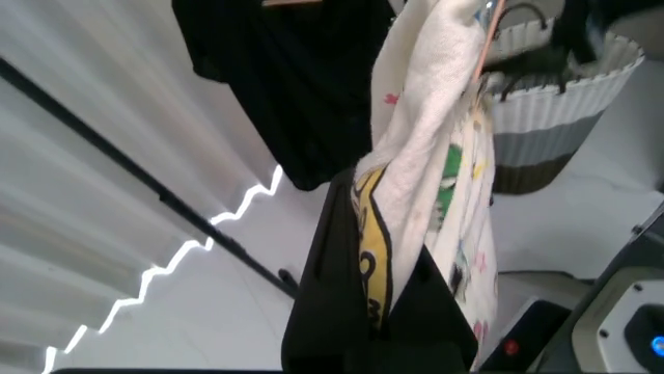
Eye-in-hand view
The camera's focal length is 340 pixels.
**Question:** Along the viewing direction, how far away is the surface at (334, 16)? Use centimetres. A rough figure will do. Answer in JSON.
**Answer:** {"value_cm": 59}

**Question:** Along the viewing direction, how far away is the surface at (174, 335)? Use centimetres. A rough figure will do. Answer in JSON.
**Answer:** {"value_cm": 134}

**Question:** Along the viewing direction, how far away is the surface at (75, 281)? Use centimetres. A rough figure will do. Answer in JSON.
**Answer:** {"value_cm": 140}

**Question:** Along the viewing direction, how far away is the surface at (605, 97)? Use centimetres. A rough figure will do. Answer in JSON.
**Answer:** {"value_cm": 87}

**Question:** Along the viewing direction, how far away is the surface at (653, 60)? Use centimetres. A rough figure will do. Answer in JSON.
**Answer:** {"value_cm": 126}

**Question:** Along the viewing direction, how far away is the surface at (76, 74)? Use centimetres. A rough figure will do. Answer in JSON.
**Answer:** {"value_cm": 101}

